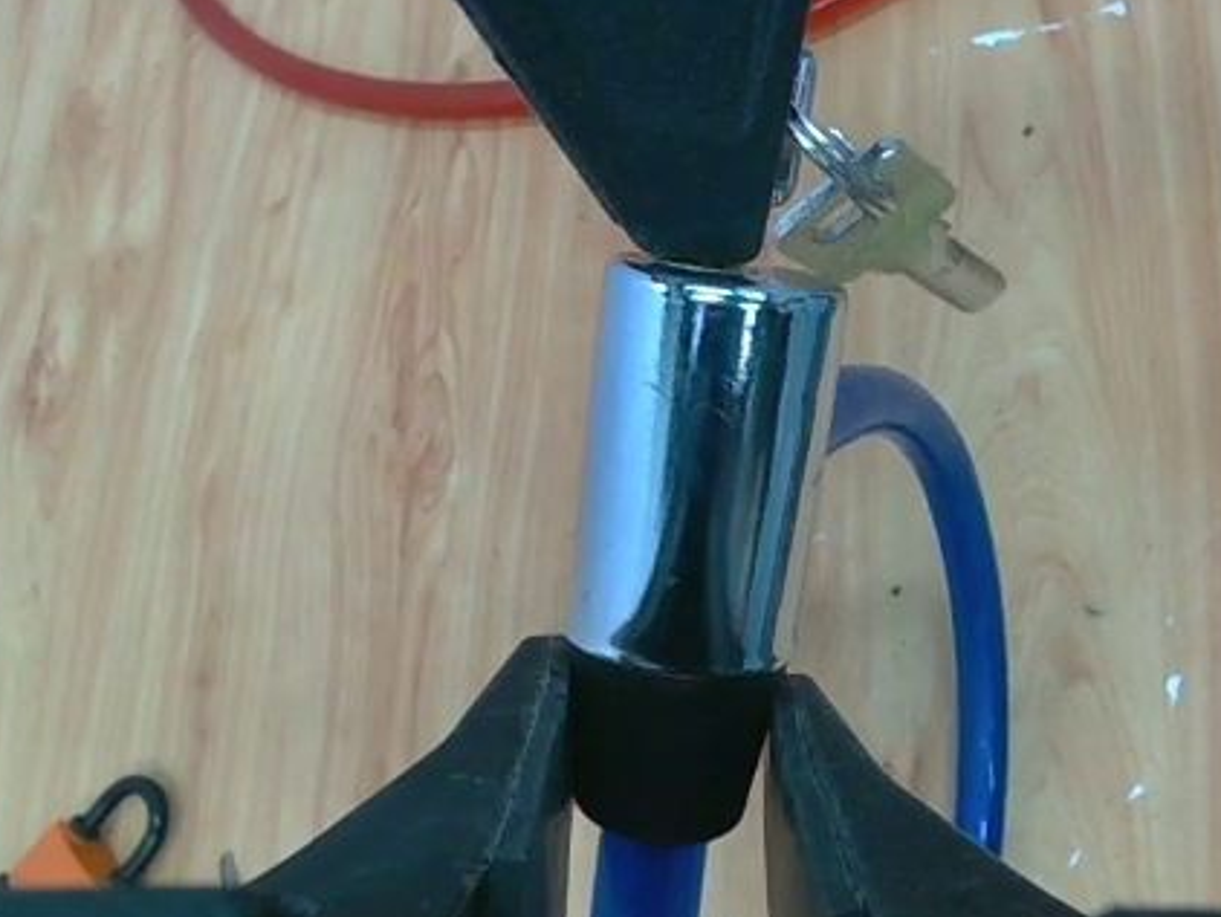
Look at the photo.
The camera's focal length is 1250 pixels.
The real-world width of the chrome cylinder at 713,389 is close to 22 mm.
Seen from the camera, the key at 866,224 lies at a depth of 128 mm.
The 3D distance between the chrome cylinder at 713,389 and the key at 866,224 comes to 27 mm.
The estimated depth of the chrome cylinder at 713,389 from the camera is 115 mm.
